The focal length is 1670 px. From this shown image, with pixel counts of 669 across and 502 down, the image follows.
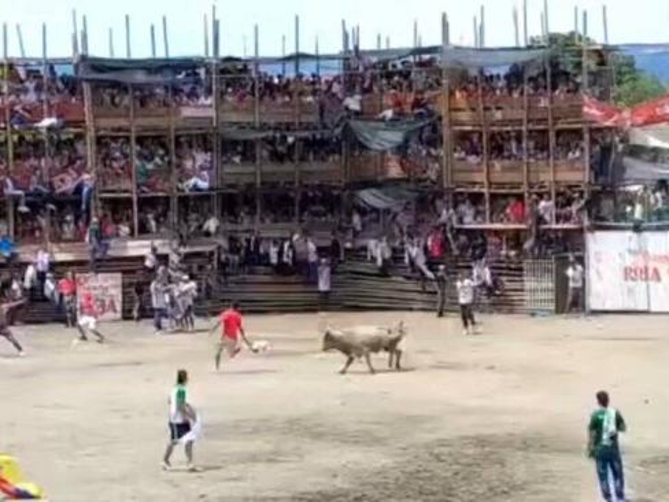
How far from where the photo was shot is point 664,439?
81.9 ft

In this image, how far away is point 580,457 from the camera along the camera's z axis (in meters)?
23.4

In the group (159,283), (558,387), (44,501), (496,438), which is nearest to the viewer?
(44,501)

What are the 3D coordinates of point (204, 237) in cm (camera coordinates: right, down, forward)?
(-388, -39, 4994)

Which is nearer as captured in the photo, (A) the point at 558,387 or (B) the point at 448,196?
(A) the point at 558,387

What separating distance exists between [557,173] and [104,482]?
27.8m

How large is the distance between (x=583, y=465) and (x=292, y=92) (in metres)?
29.5

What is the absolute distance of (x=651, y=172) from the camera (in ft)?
154

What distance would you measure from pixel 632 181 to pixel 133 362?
17047 millimetres

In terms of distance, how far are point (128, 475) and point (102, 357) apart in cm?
1594

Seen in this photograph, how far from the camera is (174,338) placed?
140ft

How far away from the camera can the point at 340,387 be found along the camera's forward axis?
31.5m

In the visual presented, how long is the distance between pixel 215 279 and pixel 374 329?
15.8 m

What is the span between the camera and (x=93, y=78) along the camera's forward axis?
4882cm

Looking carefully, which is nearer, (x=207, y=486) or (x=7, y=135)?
(x=207, y=486)

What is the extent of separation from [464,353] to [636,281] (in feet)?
33.1

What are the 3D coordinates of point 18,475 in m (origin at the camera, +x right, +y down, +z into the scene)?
(-4.05, 2.88, 21.34)

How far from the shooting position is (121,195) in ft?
161

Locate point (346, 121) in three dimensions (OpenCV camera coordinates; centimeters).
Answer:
(35, -391, 5042)

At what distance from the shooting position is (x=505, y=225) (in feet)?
159

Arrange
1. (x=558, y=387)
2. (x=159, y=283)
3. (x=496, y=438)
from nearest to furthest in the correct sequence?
(x=496, y=438) → (x=558, y=387) → (x=159, y=283)

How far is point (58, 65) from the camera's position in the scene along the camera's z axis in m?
49.4

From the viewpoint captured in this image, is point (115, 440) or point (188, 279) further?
point (188, 279)
